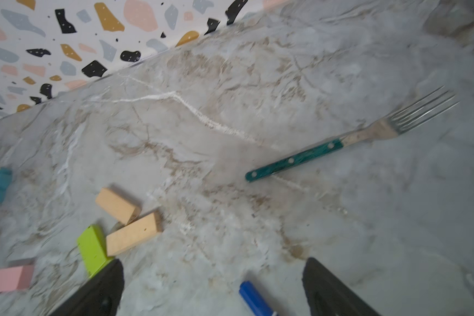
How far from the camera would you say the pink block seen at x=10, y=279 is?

Looks like 27.2 cm.

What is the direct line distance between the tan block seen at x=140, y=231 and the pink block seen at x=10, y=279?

22.0 cm

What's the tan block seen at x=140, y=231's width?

Close to 2.8 cm.

